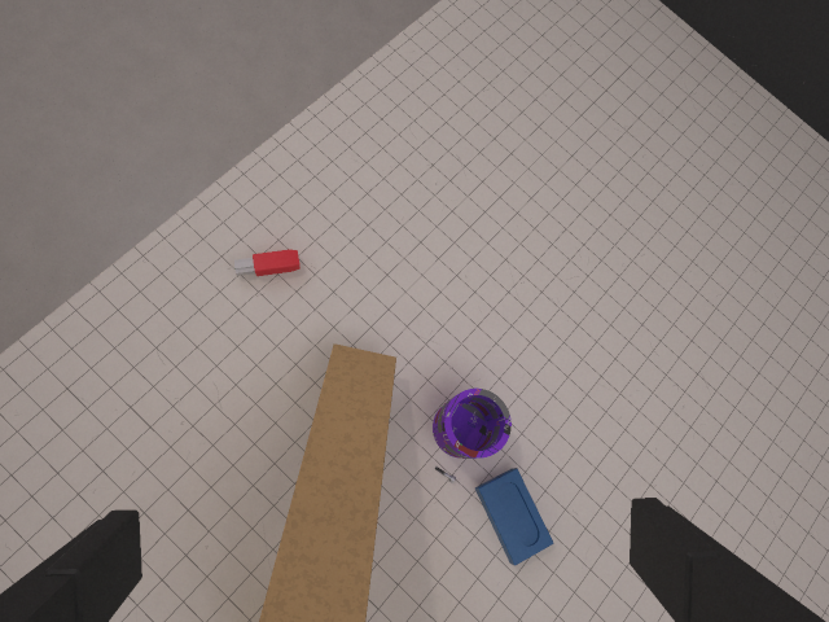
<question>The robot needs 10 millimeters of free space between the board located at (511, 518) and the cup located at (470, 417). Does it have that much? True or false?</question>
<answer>True.</answer>
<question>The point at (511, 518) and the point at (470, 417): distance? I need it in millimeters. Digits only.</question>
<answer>82</answer>
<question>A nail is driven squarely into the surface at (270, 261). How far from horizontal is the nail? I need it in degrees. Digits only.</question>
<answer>89</answer>
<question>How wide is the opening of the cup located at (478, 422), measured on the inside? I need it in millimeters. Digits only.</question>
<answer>40</answer>
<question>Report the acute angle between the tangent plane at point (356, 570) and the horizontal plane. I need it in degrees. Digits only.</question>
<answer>39</answer>
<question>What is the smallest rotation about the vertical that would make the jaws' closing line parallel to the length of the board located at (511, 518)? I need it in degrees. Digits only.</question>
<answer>66</answer>
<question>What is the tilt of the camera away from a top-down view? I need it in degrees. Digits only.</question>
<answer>18</answer>
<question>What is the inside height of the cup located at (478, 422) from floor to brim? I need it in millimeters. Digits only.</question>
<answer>47</answer>
